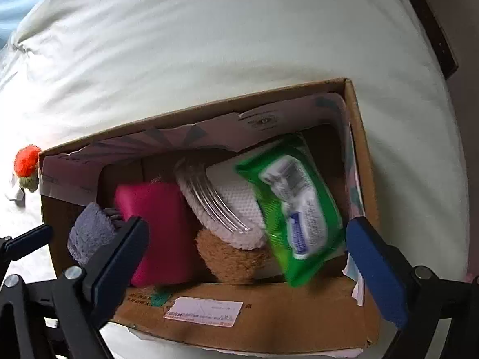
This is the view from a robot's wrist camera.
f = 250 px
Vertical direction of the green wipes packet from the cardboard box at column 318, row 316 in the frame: up
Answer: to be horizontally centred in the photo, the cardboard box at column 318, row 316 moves left.
